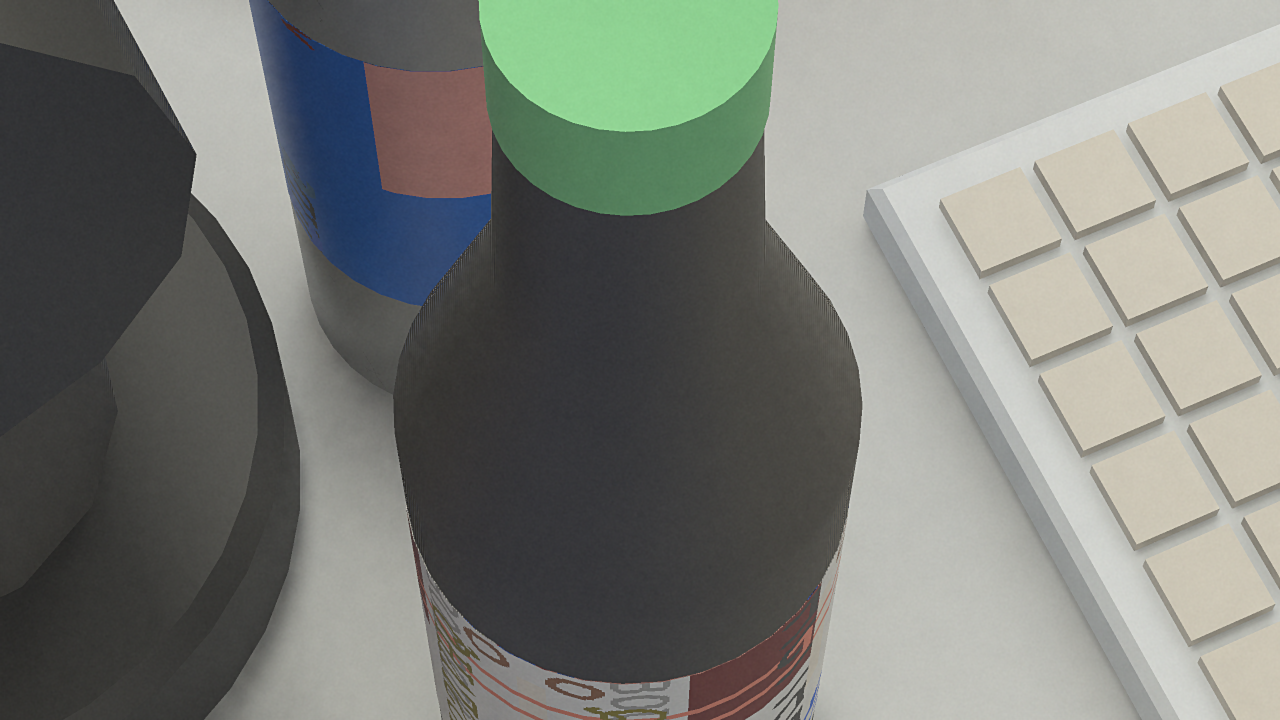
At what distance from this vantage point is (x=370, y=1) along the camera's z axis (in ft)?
1.371

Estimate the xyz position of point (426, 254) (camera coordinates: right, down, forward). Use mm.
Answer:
(-34, -17, 483)

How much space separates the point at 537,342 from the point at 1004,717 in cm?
19.5

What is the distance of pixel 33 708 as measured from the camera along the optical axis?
47.4 cm

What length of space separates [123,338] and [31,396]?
0.346 ft

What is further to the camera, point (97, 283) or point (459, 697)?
point (459, 697)

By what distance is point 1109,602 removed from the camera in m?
0.506

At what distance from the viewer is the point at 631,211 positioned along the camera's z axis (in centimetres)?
30.9

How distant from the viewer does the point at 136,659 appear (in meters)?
0.478

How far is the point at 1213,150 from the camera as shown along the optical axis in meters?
0.541

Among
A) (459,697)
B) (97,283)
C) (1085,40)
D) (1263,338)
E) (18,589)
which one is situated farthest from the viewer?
(1085,40)

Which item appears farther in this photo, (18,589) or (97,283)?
(18,589)

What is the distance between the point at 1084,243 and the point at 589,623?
0.191 metres

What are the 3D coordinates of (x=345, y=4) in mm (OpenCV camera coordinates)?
(-41, -50, 421)

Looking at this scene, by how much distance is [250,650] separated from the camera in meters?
0.510

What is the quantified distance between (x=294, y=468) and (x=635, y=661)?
145mm

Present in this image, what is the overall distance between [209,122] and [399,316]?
7.8cm

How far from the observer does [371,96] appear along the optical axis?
0.442 metres

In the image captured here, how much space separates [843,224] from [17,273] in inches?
8.48

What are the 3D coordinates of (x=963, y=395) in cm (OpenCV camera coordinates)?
(5.8, 0.6, 53.5)

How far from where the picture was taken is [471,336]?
0.355 meters

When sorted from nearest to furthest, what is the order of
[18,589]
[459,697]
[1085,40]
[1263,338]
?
[459,697]
[18,589]
[1263,338]
[1085,40]
